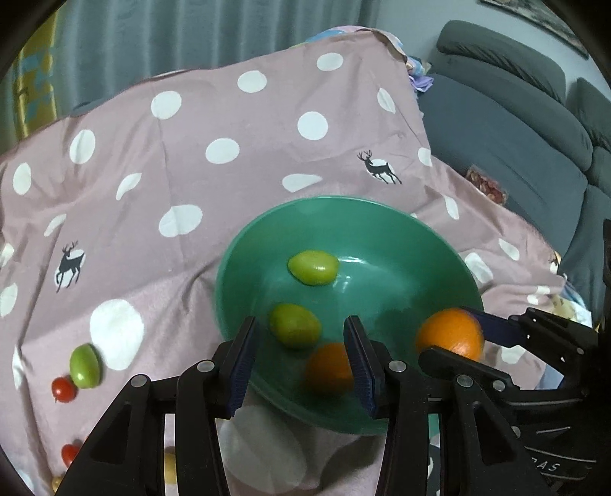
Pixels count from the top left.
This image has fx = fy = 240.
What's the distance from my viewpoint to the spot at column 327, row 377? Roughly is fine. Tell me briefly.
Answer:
Looks like 0.14 metres.
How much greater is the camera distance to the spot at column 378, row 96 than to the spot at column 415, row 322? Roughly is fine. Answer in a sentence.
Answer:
Depth difference is 0.21 metres.
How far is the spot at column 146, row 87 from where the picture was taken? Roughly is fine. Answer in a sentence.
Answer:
The depth is 0.31 metres.
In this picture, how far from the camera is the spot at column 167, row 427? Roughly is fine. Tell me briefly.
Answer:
0.13 metres.
